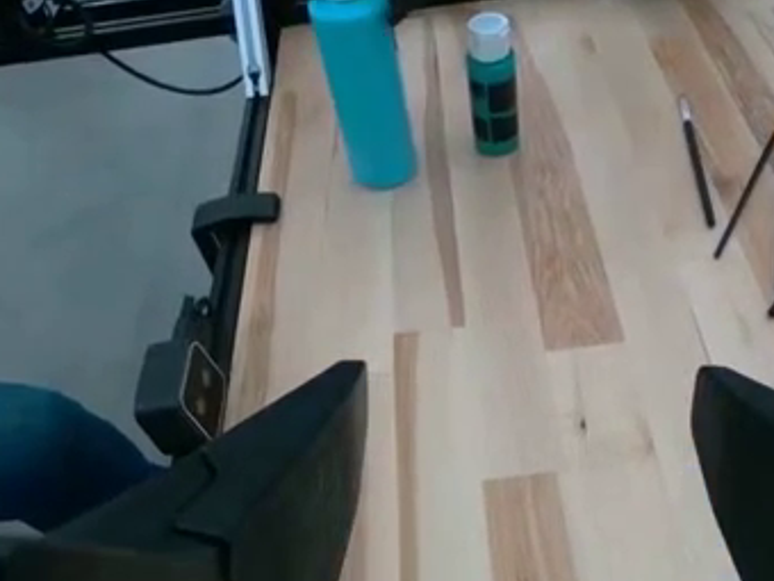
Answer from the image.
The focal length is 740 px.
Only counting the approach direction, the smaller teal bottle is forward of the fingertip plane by 0.418 metres.
